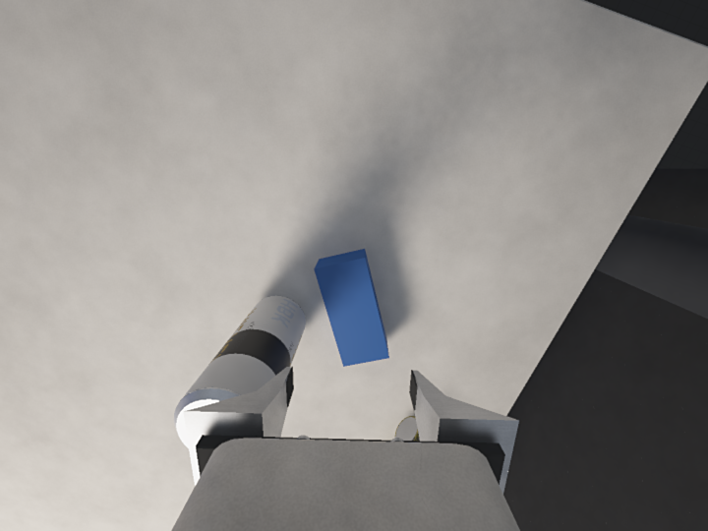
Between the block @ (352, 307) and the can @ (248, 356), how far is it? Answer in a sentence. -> I get 10 cm.
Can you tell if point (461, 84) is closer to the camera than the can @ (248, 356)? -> No
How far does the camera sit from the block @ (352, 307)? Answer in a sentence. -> The block @ (352, 307) sits about 26 cm away.
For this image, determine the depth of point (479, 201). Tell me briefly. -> Maybe 25 cm.
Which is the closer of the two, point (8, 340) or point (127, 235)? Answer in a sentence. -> Point (127, 235) is the nearer one.
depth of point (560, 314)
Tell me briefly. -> Estimated at 28 cm.
